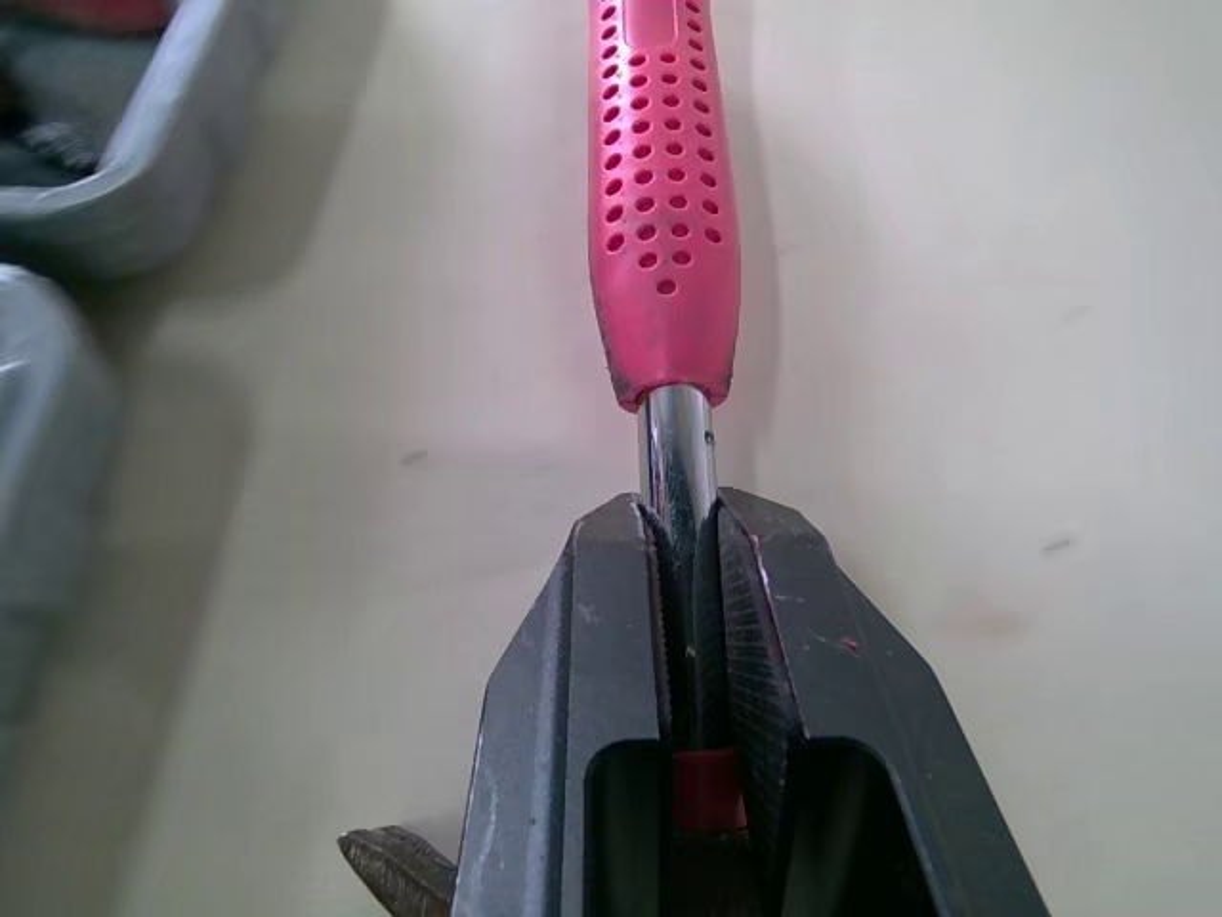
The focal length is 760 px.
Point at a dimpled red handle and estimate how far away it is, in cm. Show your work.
Pixel: (663, 228)
Edges: (590, 205), (734, 205)
Span in the image = 734 − 590 = 144 px
Physical span ≈ 2.1 cm
Depth = focal length × physical span ÷ span in the image = 760 × 2.1 ÷ 144 = 11.1 cm
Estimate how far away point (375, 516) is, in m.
0.108
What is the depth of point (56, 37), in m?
0.120
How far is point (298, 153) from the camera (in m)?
0.133
